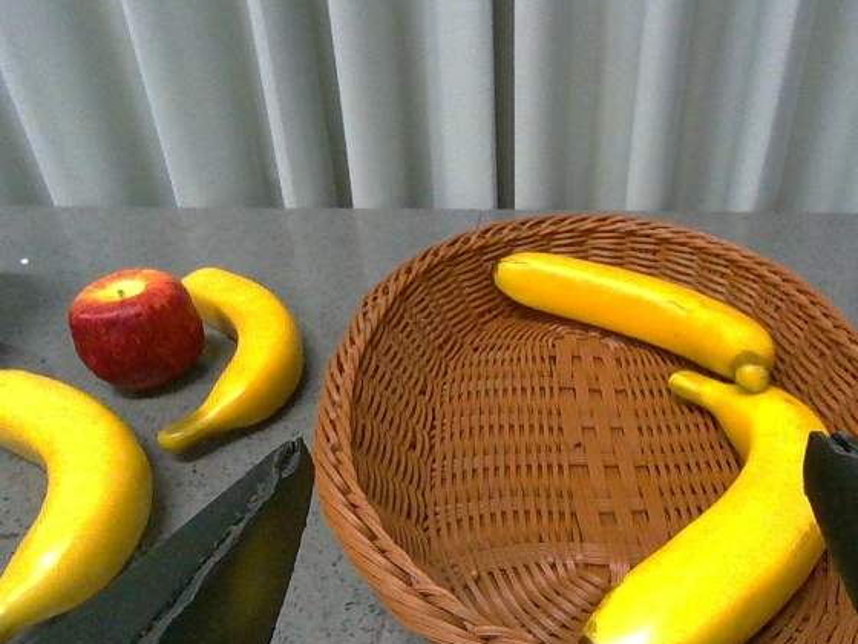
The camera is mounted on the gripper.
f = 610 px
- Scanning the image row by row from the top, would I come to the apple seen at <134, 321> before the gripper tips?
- yes
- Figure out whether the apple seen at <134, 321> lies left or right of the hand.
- left
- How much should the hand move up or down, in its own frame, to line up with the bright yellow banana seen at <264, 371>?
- 5.2 inches down
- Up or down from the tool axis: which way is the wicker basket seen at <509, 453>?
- down
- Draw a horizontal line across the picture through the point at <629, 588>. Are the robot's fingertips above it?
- yes
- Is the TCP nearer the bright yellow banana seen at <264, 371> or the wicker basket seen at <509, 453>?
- the wicker basket
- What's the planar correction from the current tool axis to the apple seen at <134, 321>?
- 8.3 inches left, then 4.2 inches down
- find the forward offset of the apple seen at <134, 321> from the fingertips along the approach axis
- 8.7 inches
